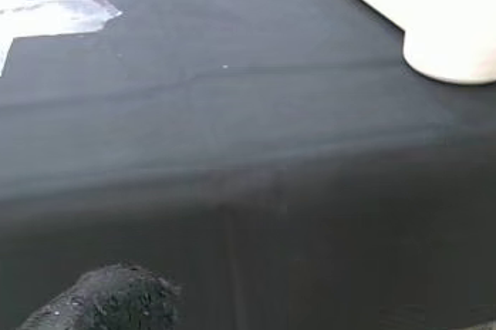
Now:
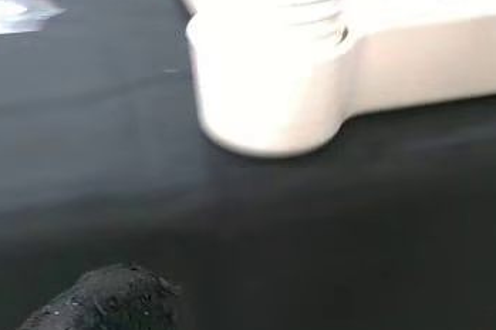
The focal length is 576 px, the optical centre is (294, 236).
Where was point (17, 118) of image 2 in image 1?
[89, 107]
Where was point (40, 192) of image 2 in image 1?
[113, 170]
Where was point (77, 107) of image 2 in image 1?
[142, 97]
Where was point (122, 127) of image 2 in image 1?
[183, 115]
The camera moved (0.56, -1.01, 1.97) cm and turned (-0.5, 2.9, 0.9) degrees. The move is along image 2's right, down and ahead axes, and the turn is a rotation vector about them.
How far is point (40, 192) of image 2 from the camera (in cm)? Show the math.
Match in image 1: (113, 170)
Lens distortion: small
Without the rotation = (113, 170) rotated by (0.5, -2.9, -0.9) degrees = (79, 167)
Disparity in x = 79 − 40 = 39 px
Pixels from centre = 79 − 294 = -215 px
Depth = (focal length × move right − pixels from centre × move ahead) / disparity = (576 × 0.56 − (-215) × 1.97) / 39 = (322.56 − (-423.55)) / 39 = 746.11 / 39 = 19.1 cm
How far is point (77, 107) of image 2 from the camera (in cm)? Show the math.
Match in image 1: (142, 97)
Lens distortion: small
Without the rotation = (142, 97) rotated by (0.5, -2.9, -0.9) degrees = (108, 92)
Disparity in x = 108 − 77 = 31 px
Pixels from centre = 108 − 294 = -186 px
Depth = (focal length × move right − pixels from centre × move ahead) / disparity = (576 × 0.56 − (-186) × 1.97) / 31 = (322.56 − (-366.42)) / 31 = 688.98 / 31 = 22.2 cm
